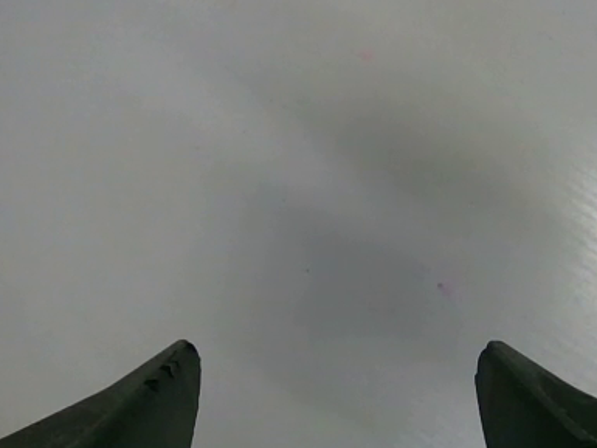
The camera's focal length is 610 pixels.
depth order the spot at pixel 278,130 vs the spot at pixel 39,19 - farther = the spot at pixel 39,19
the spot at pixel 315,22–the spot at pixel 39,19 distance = 0.15m
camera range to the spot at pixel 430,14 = 0.26m
